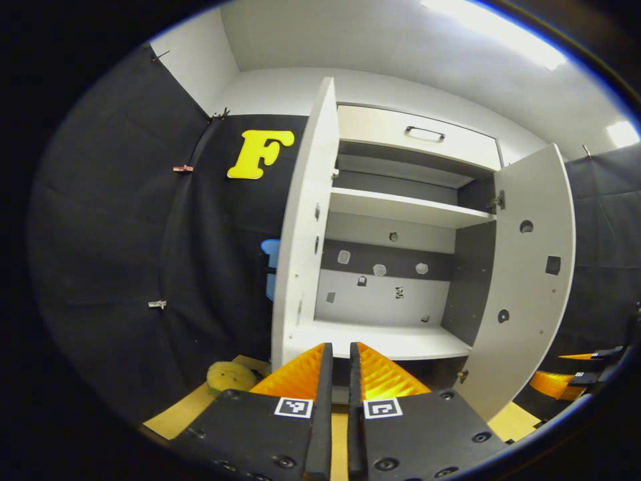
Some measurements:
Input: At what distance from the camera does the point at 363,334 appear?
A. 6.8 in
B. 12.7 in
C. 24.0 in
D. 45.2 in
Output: C. 24.0 in
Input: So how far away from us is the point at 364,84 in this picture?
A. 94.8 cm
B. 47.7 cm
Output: A. 94.8 cm
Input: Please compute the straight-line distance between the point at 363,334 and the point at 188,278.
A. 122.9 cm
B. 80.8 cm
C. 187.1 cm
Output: B. 80.8 cm
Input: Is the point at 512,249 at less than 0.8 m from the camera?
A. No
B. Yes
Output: B. Yes
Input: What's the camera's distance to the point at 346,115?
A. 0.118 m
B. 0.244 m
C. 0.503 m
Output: C. 0.503 m
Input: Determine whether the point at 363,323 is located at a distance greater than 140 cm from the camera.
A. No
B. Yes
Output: A. No
